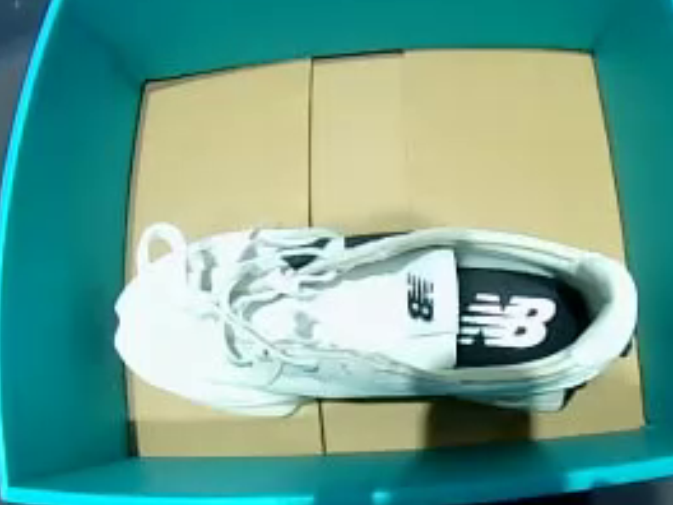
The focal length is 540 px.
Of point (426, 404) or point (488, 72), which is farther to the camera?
point (488, 72)

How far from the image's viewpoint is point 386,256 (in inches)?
9.82

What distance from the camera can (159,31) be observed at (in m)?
0.35

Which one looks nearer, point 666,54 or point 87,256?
point 666,54

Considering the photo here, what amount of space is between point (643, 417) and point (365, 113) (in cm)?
28.2

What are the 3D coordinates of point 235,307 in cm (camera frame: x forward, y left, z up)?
(26.4, 5.0, -2.5)

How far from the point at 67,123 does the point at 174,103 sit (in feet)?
0.35

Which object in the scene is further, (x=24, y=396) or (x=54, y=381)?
(x=54, y=381)

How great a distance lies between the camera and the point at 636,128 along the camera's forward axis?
0.981ft

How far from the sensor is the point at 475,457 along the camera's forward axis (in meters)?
0.25

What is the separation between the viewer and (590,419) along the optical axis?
301mm

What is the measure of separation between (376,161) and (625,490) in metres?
0.28

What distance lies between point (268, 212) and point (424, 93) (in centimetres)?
13.7

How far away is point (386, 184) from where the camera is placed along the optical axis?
36.3 cm

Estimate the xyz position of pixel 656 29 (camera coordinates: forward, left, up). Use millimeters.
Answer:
(256, -172, 139)

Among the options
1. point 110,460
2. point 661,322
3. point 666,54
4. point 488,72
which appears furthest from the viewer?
point 488,72

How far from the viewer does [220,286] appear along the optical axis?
0.882 feet

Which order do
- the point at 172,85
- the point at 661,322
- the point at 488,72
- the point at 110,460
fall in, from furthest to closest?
1. the point at 172,85
2. the point at 488,72
3. the point at 110,460
4. the point at 661,322

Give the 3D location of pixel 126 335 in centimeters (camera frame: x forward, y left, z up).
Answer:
(29.9, 12.5, -4.2)

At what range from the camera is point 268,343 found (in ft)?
0.82

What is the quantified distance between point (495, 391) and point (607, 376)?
0.12 metres

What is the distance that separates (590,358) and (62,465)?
0.29 meters

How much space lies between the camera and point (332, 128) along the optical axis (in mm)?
379
